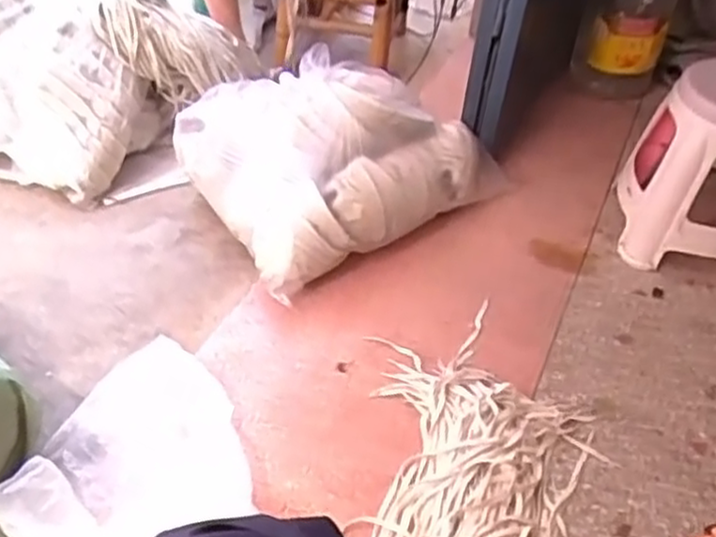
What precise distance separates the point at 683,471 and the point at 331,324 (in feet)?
1.836

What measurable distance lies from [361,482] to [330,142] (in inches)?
23.86

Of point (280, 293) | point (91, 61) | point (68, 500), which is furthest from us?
point (91, 61)

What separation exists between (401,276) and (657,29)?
1.003 meters

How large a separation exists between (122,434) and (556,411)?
62.1cm

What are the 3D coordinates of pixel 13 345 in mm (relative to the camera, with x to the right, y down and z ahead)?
(-566, 127, 1172)

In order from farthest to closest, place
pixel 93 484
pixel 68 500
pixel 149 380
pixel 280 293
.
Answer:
pixel 280 293 → pixel 149 380 → pixel 93 484 → pixel 68 500

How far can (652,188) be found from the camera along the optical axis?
130.6cm

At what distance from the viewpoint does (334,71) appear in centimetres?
148.1

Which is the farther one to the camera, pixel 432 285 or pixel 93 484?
pixel 432 285

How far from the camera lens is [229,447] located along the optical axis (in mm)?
988

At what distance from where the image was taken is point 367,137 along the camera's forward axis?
52.55 inches

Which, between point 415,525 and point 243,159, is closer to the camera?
point 415,525

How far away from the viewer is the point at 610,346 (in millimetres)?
1224

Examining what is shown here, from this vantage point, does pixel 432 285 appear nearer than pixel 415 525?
No

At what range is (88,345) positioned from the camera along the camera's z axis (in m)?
1.172

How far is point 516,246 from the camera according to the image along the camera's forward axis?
1.381m

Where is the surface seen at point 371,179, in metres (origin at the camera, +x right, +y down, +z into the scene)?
(0.022, -0.155, 1.271)

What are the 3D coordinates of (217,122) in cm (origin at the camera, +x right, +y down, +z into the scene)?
(-27.2, -28.3, 139.6)

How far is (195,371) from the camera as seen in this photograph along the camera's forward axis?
1.072 meters

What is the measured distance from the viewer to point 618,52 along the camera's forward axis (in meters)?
1.768

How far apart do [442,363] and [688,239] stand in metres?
0.517

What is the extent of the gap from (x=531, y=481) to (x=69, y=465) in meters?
0.610
